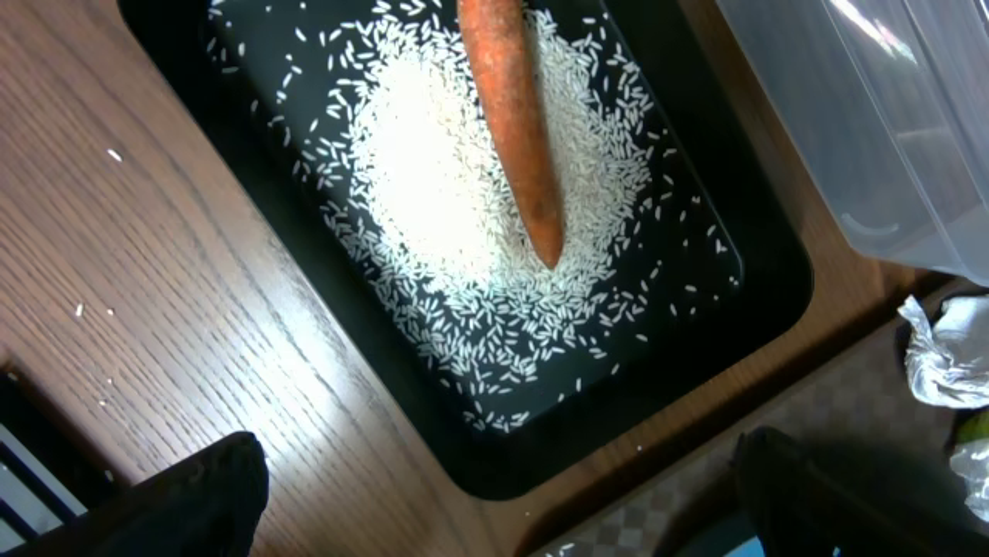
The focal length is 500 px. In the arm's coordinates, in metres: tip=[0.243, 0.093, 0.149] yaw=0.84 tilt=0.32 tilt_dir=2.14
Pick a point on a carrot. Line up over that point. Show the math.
Carrot: at (492, 25)
Spot straight below the gripper: (467, 301)
Error right in the image ≈ 0.009 m
Error up in the image ≈ 0.121 m
Image right, in the arm's axes = (cos(yaw), sin(yaw)) = (cos(0.84), sin(0.84)) = (0.667, 0.745)
Image up, in the arm's axes = (-sin(yaw), cos(yaw)) = (-0.745, 0.667)
Move = error right × image right + error up × image up = 0.009 × (0.667, 0.745) + 0.121 × (-0.745, 0.667) = (-0.084, 0.087) m
Goal = tip + move = (0.243, 0.093) + (-0.084, 0.087) = (0.159, 0.180) m
Distance to move = √((-0.084)² + 0.087²) = 0.121 m
Lined up before the move (within 0.02 m)? 0.121 ≥ 0.02, so no
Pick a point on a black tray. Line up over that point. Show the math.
Black tray: at (499, 464)
Spot straight below the gripper: (467, 301)
Error right in the image ≈ 0.016 m
Error up in the image ≈ -0.081 m
Image right, in the arm's axes = (cos(yaw), sin(yaw)) = (cos(0.84), sin(0.84)) = (0.667, 0.745)
Image up, in the arm's axes = (-sin(yaw), cos(yaw)) = (-0.745, 0.667)
Move = error right × image right + error up × image up = 0.016 × (0.667, 0.745) + (-0.081) × (-0.745, 0.667) = (0.071, -0.042) m
Goal = tip + move = (0.243, 0.093) + (0.071, -0.042) = (0.314, 0.051) m
Distance to move = √(0.071² + (-0.042)²) = 0.082 m
Lined up before the move (within 0.02 m)? 0.082 ≥ 0.02, so no
